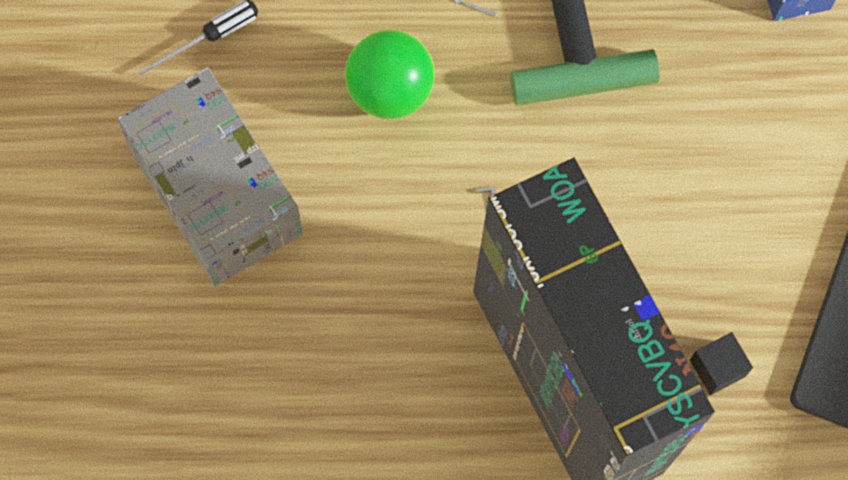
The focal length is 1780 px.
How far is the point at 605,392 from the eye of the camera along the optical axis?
107.0cm

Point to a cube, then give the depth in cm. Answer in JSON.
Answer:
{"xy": [721, 363], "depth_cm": 127.1}

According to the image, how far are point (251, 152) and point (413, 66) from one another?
0.135 meters

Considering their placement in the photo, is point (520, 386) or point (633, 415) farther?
point (520, 386)

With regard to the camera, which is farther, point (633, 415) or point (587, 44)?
point (587, 44)

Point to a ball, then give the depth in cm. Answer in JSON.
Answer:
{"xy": [389, 74], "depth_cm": 129.6}

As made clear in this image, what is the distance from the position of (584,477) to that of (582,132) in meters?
0.279

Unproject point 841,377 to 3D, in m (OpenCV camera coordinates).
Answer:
(0.302, 0.099, 1.288)

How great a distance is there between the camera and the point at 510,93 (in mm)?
1362

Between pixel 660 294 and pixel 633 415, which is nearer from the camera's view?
pixel 633 415

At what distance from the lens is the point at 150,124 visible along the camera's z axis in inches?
50.35

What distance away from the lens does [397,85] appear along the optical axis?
129.8 centimetres

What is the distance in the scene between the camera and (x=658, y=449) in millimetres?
1109

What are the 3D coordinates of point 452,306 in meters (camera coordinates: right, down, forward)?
(0.021, 0.049, 1.311)

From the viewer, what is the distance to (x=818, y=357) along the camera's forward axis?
50.87 inches

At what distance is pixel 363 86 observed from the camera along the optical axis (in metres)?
1.304

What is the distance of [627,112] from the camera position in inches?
53.51

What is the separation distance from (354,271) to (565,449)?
208 millimetres

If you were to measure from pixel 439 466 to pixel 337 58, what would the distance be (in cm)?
32.5
